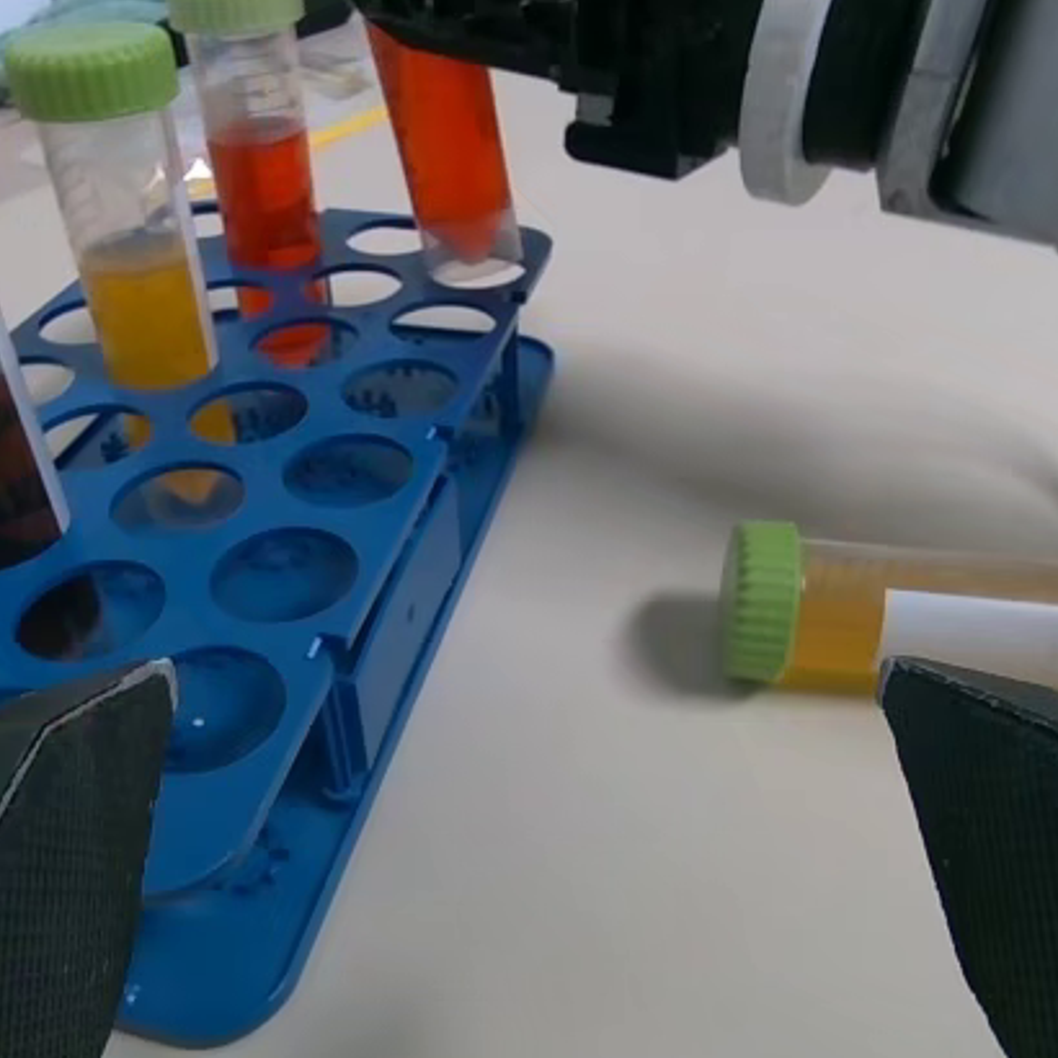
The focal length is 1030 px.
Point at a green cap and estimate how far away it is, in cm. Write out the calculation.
Position in the image: (109, 70)
Endpoints: (6, 72), (174, 72)
Size in pixels = 174 - 6 = 168 px
Physical size ≈ 3.3 cm
Depth = focal length × physical size / size in pixels = 1030 × 3.3 / 168 = 20.2 cm
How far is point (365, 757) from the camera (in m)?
0.202
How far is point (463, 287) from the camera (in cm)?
28.6
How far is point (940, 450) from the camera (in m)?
0.285
